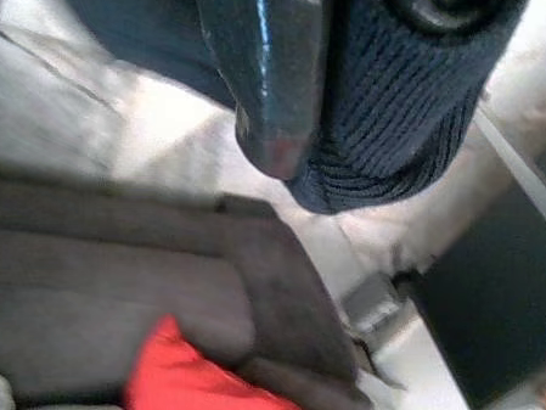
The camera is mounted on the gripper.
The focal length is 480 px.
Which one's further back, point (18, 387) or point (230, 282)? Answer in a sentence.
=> It would be point (230, 282).
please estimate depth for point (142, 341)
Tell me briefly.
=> About 26.8 inches from the camera.
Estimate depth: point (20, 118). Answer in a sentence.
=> I'd estimate 32.2 inches.
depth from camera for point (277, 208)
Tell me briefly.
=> Maybe 43.6 inches.
